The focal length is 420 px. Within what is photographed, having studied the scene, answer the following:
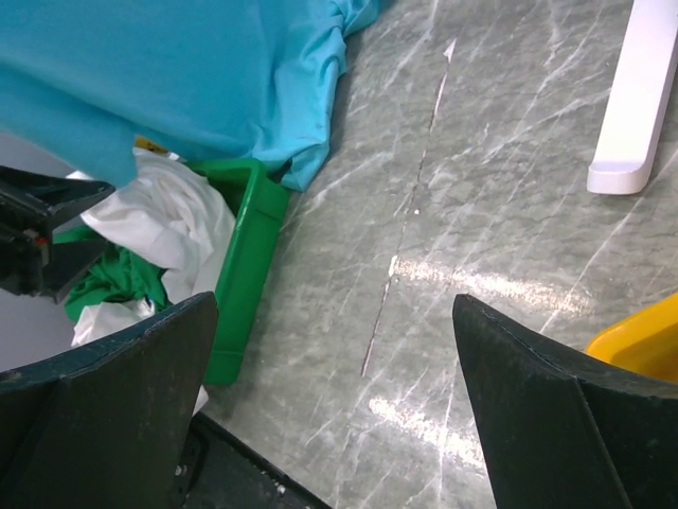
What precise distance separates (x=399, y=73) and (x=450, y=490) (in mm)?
372

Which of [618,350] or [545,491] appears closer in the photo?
[545,491]

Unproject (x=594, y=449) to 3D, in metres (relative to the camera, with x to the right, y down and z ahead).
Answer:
(0.038, 0.030, 0.063)

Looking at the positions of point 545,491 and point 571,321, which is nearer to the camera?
point 545,491

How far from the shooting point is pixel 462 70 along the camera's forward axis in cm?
37.5

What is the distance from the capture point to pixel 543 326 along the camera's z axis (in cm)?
27.6

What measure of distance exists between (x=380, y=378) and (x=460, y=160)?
19.3 centimetres

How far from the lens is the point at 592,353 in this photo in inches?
8.02

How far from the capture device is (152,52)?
0.460 meters

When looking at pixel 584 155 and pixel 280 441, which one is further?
pixel 280 441

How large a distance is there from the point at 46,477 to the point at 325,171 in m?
0.401

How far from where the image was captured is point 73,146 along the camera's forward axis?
1.364ft

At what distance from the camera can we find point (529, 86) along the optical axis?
1.085ft

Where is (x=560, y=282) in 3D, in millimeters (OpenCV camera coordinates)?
(143, 20, 278)

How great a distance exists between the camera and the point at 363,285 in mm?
377

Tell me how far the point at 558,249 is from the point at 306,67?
0.347 m

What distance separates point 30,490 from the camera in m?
0.067
